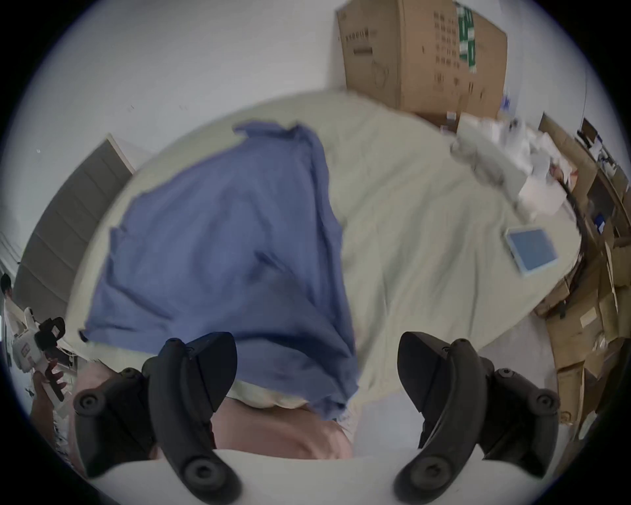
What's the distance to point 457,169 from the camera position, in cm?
approx. 27.4 cm

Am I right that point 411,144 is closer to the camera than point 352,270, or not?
no

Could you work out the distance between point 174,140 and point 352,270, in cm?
approx. 131.2 cm

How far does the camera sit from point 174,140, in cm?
approx. 80.0 cm

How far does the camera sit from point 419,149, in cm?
approx. 31.9 cm

